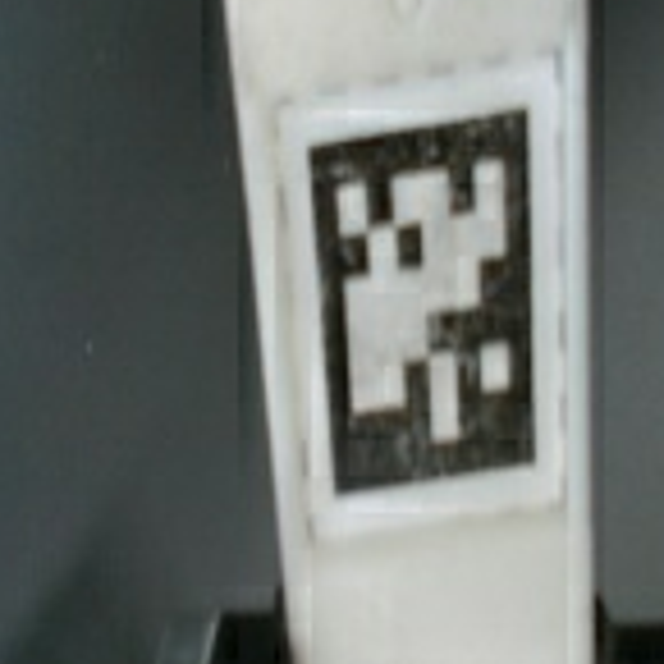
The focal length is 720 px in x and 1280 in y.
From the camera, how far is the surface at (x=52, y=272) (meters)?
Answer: Approx. 0.142 meters
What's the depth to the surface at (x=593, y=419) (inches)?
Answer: Approx. 5.5 inches
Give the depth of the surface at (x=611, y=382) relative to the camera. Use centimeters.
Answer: Approx. 13.9 centimeters
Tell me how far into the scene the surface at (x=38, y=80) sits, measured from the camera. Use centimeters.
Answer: Approx. 13.4 centimeters
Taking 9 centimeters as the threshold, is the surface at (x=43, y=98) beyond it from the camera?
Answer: Yes
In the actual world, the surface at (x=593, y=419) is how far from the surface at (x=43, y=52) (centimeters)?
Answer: Approx. 11.0 centimeters
